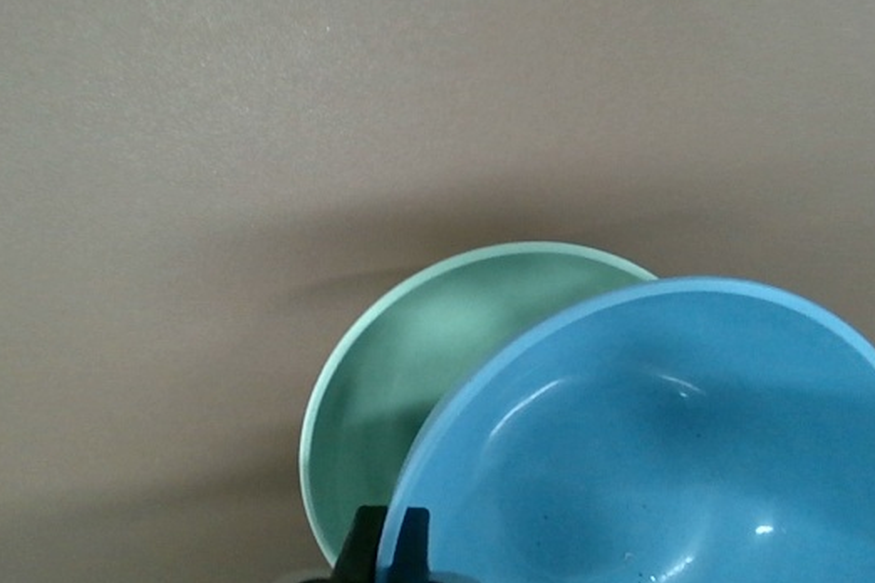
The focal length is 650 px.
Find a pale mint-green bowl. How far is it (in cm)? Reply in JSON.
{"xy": [433, 329], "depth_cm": 22.9}
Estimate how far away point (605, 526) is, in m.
0.198
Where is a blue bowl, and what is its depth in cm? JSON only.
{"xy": [689, 461], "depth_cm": 19.5}
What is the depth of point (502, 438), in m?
0.191
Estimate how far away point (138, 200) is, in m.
0.221
